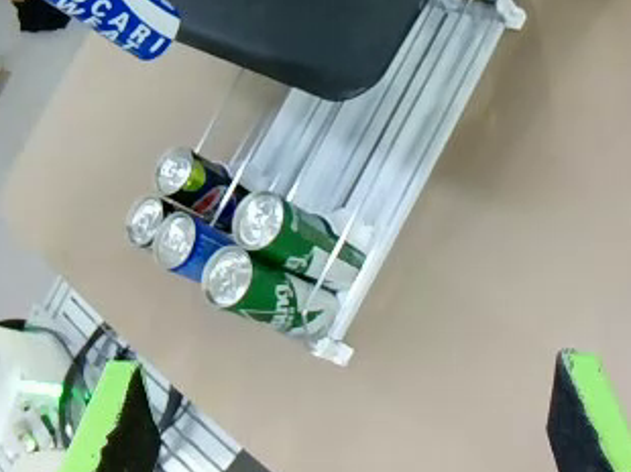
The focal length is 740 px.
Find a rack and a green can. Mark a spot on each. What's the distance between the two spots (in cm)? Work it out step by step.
Rack: at (355, 161), depth ≈ 73.7 cm
Green can: at (247, 287), depth ≈ 56.7 cm
Gap in the image plane ≈ 12.5 cm
Depth gap = 73.7 - 56.7 = 17.0 cm
Distance = √(gap in the image plane² + depth gap²) = √(12.5² + 17.0²) = 21.1 cm
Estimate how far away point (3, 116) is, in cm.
292.0
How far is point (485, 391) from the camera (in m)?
0.58
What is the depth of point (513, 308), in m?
0.59
